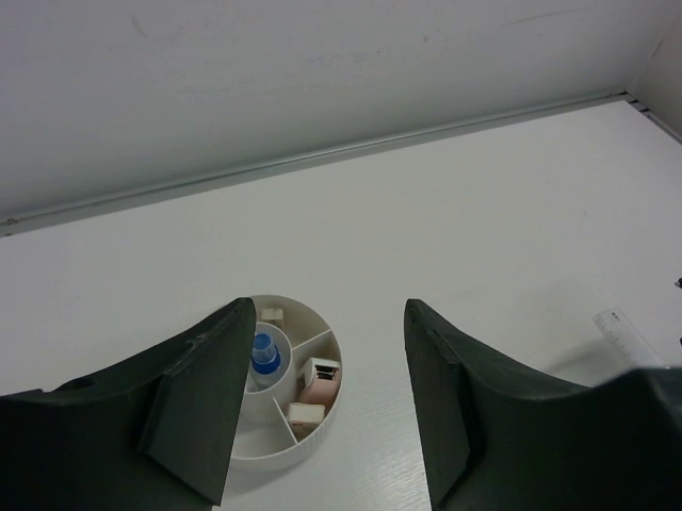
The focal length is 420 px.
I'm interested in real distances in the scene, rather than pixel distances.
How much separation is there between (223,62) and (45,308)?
37.6cm

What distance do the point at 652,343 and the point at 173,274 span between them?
1.910 ft

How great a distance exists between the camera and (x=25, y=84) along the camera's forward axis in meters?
0.485

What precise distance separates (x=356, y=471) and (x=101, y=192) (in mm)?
535

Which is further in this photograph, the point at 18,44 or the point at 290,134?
the point at 290,134

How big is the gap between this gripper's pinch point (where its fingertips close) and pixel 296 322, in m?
0.266

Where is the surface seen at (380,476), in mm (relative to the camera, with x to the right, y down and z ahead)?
(35, 204, 391)

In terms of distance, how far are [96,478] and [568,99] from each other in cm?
96.1

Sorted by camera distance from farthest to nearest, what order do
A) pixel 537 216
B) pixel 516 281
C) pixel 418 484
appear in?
pixel 537 216, pixel 516 281, pixel 418 484

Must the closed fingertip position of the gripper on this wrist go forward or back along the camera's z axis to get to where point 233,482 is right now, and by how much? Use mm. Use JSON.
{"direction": "forward", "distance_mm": 234}

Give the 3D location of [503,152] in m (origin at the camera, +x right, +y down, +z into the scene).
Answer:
(0.261, -0.178, 0.681)

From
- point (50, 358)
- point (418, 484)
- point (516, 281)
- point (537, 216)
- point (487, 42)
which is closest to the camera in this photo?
point (418, 484)

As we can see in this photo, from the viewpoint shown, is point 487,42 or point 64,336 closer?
point 64,336

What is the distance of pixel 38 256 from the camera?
52.8cm

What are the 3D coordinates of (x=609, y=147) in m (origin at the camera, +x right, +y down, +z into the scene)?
(0.451, -0.194, 0.701)

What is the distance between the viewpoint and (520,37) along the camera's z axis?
0.676m

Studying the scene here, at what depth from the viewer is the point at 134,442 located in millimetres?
67

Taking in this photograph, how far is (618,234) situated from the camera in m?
0.583

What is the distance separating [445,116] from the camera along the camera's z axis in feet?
2.461

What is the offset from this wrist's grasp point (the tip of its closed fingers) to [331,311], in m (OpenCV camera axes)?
(-0.009, 0.043, 0.345)

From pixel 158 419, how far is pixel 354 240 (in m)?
0.489

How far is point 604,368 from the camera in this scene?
0.463 metres

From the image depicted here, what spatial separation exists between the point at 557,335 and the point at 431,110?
1.435ft

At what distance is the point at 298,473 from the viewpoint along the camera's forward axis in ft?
1.280

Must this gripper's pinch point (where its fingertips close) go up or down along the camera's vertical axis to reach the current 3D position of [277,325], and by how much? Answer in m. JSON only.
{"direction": "down", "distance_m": 0.046}

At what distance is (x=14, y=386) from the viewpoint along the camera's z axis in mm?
428

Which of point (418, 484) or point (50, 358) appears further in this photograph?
point (50, 358)
